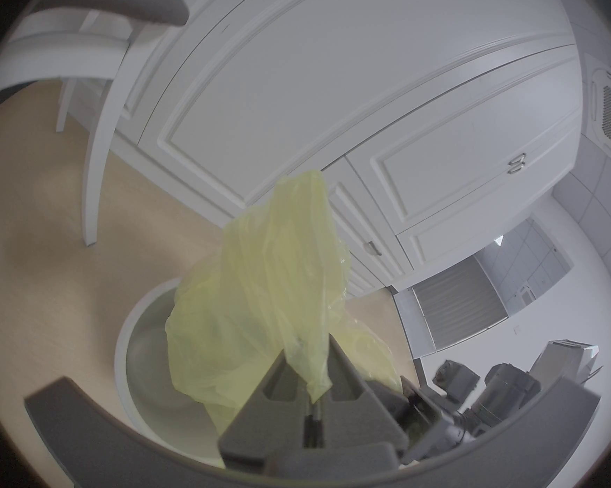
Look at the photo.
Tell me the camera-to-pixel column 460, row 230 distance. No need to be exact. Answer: Approximately 26 inches
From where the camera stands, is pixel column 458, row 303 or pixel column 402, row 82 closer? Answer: Pixel column 402, row 82
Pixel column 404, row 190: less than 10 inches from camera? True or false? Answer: False
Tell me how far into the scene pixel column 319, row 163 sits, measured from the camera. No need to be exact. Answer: Approximately 17 inches
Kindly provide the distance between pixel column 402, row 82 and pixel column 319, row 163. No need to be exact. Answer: Approximately 11 inches
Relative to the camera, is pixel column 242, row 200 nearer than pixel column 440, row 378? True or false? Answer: False
